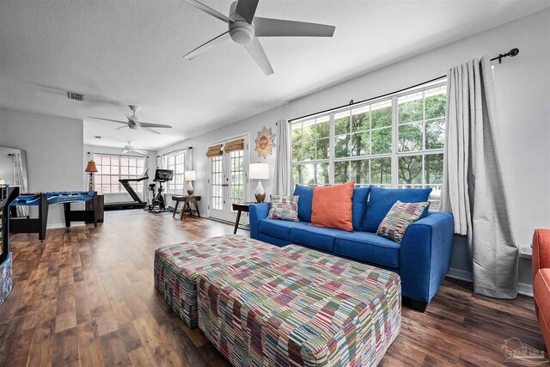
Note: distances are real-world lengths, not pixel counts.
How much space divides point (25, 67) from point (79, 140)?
2.64m

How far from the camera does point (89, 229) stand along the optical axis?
4.54m

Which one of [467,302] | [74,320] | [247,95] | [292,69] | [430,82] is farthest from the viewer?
[247,95]

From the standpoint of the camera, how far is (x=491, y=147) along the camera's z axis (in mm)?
2057

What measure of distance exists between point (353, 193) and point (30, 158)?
20.2ft

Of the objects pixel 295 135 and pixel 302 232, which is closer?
pixel 302 232

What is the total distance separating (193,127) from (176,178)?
3.05m

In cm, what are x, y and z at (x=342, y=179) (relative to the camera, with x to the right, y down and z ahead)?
(100, -6, 337)

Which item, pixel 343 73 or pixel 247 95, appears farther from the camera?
pixel 247 95

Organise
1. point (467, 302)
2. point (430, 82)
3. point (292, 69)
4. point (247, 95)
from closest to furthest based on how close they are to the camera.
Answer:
point (467, 302), point (430, 82), point (292, 69), point (247, 95)

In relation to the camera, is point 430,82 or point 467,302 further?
point 430,82

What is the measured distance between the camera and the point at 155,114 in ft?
15.8

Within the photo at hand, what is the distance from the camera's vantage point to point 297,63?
2.82 metres

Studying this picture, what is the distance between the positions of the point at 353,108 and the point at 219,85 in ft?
6.60

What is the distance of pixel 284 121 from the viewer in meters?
4.05

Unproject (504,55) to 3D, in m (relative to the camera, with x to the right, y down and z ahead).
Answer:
(2.07, -1.16, 2.06)

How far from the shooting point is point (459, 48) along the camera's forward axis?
7.72ft

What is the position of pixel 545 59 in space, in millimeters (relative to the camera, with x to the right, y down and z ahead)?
(2283, -1045, 1925)

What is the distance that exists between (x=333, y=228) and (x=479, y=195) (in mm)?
1342

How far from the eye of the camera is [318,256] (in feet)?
5.44

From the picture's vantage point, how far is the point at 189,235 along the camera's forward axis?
406 centimetres

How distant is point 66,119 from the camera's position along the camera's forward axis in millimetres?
4953

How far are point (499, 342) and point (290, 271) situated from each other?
4.29ft
